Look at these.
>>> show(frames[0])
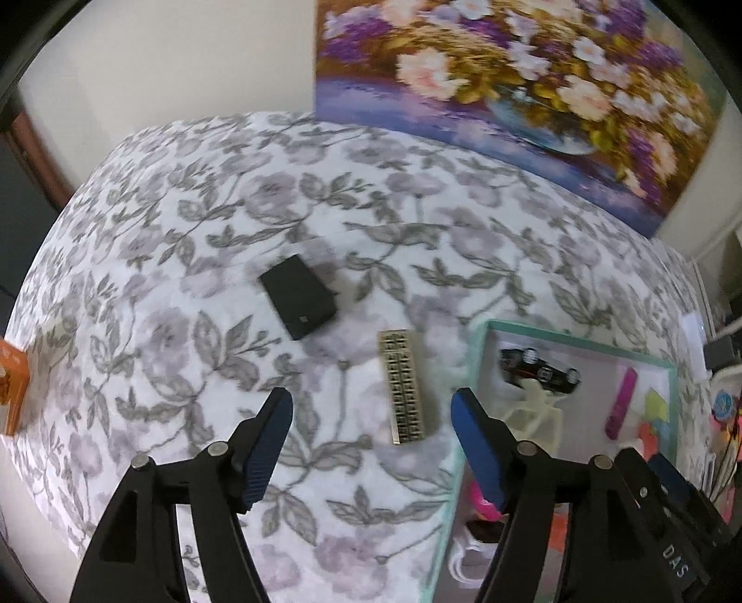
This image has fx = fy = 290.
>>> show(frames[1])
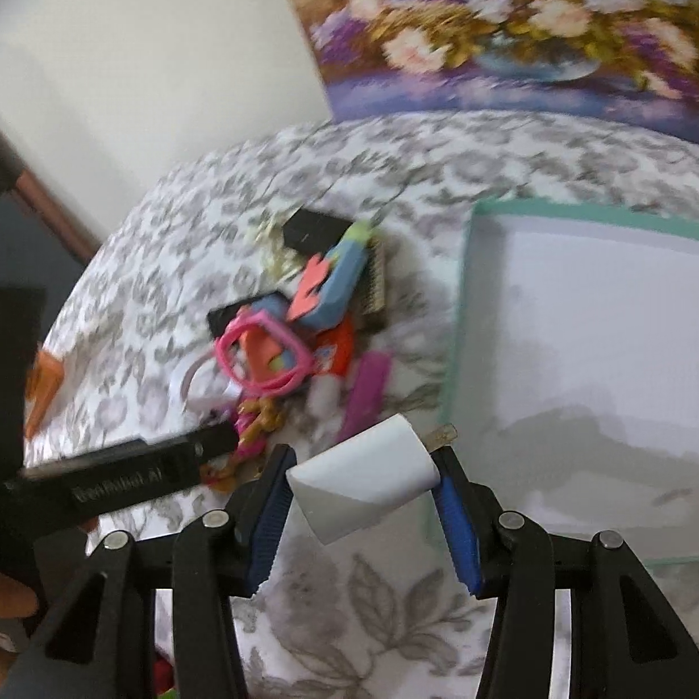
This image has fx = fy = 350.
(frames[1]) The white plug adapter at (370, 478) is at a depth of 4 inches.
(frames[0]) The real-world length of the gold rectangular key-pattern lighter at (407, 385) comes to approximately 3 inches.
